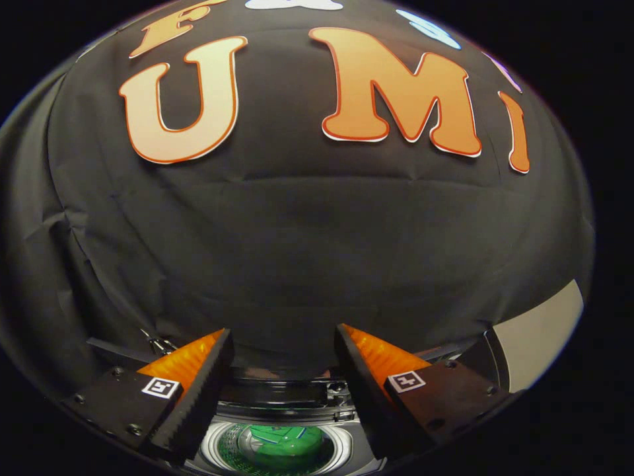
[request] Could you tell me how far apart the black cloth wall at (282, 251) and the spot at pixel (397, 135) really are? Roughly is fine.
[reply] 36 centimeters
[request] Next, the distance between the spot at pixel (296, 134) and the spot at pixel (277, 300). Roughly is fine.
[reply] 45 centimeters
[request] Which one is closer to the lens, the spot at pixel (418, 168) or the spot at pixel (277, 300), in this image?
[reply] the spot at pixel (418, 168)
